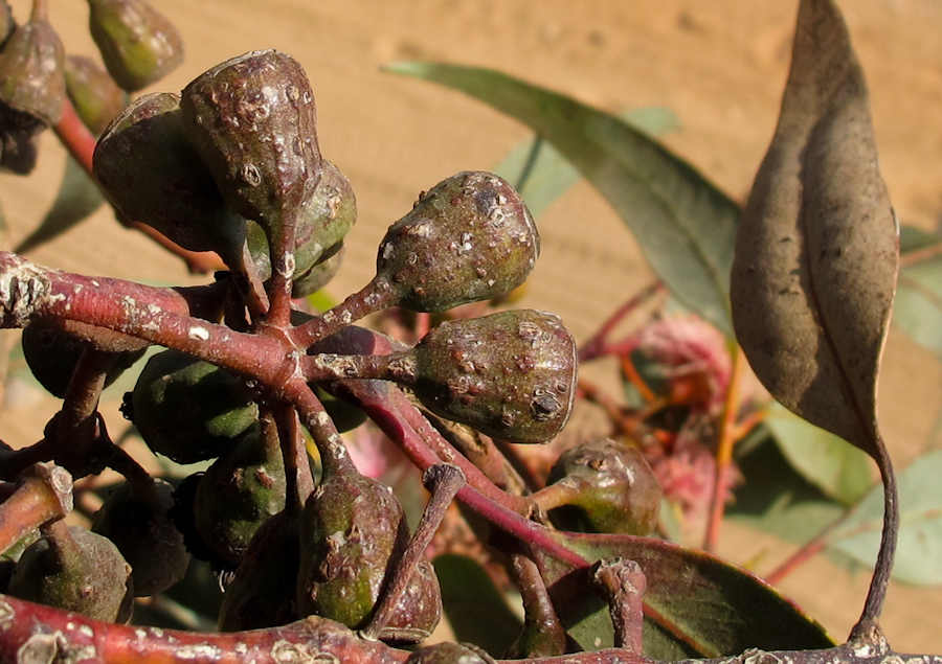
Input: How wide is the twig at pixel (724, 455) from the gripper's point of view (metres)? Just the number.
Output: 0.002
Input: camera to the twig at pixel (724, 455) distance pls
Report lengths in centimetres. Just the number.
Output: 21.9
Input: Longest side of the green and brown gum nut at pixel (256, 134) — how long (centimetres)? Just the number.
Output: 1.3
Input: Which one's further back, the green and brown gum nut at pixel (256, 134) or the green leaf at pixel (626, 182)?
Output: green leaf
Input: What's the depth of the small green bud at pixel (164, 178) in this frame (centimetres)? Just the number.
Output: 12.1
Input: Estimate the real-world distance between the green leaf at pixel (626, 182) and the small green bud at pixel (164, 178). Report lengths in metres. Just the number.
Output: 0.086
